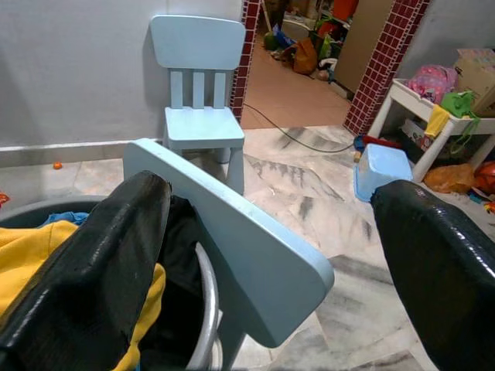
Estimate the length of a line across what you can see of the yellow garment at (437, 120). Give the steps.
Actual size ≈ 13.7 cm
Edges: (432, 136), (442, 108)
Size in the image = sqrt((442 - 432)^2 + (136 - 108)^2) = 30 px
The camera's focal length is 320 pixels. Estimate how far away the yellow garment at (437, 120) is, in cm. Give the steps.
Depth = focal length * actual size / size in the image = 320 * 13.7 / 30 = 146.1 cm
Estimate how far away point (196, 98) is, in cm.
132.1
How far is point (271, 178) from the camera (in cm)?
148.6
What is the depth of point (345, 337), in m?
0.963
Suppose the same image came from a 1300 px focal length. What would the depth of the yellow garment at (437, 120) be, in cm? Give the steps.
Depth = focal length * actual size / size in the image = 1300 * 13.7 / 30 = 593.7 cm
